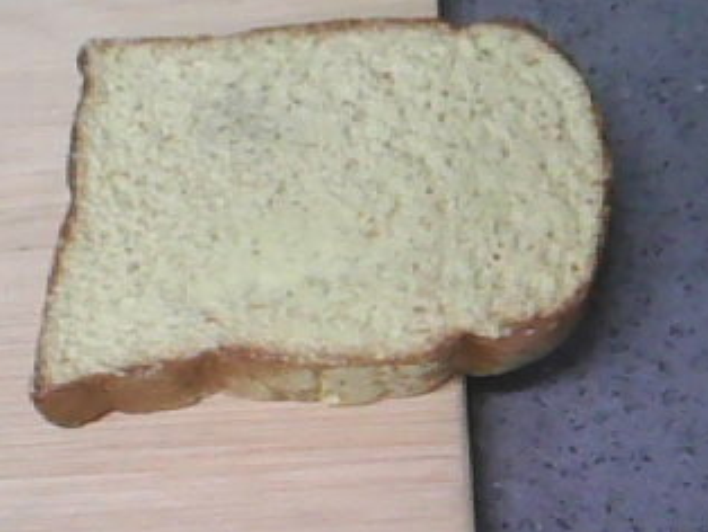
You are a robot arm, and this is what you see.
Tell me how far into the scene the point at (x=542, y=456) sits, measured from the camera.
A: 13.2 centimeters
B: 27.4 centimeters
B: 27.4 centimeters
depth from camera for the point at (x=50, y=179)
A: 16.0 centimeters
B: 22.6 centimeters
C: 45.3 centimeters
D: 32.0 centimeters
D: 32.0 centimeters
How much distance separates the camera from the point at (x=25, y=488)?
A: 15.1 centimeters
B: 84.7 centimeters
C: 47.7 centimeters
D: 26.8 centimeters
D: 26.8 centimeters
